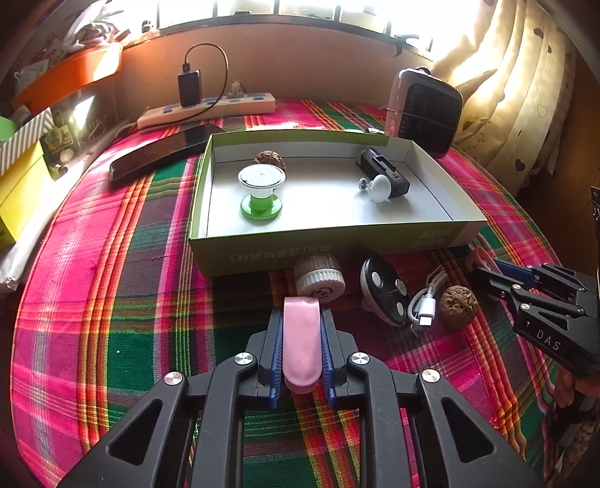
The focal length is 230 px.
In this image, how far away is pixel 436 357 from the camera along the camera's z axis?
0.388 feet

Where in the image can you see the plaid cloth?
(113, 300)

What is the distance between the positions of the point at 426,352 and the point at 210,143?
9.62 inches

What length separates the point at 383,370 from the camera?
0.225 ft

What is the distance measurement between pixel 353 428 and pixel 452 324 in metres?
0.091

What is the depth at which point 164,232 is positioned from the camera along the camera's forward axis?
0.525 ft

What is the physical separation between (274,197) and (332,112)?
32.9 cm

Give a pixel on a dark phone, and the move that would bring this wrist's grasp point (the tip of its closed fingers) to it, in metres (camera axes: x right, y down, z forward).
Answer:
(165, 150), offset (-0.162, -0.161, 0.093)

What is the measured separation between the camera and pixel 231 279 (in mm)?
142

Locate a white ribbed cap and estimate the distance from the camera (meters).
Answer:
(319,278), 0.117 meters

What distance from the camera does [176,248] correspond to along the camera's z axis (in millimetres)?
151

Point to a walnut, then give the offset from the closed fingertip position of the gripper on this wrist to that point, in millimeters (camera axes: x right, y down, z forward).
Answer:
(458, 306), offset (102, -2, -9)

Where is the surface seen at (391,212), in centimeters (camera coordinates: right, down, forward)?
(8.4, -3.9, 19.8)

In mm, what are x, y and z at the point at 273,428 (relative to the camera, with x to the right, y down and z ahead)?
(-13, 85, 90)

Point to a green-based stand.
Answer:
[261,192]

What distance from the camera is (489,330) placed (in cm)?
13.0

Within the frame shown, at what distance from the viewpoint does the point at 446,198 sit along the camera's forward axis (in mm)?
208

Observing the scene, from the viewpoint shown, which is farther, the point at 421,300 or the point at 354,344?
the point at 421,300

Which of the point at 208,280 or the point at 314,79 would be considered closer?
the point at 208,280

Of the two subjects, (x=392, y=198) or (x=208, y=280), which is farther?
(x=392, y=198)

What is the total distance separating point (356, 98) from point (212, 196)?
0.500 m

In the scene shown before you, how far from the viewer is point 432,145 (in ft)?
0.918

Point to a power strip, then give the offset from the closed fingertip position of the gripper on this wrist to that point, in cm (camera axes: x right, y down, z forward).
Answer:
(212, 113), offset (-14.9, -27.8, 19.1)
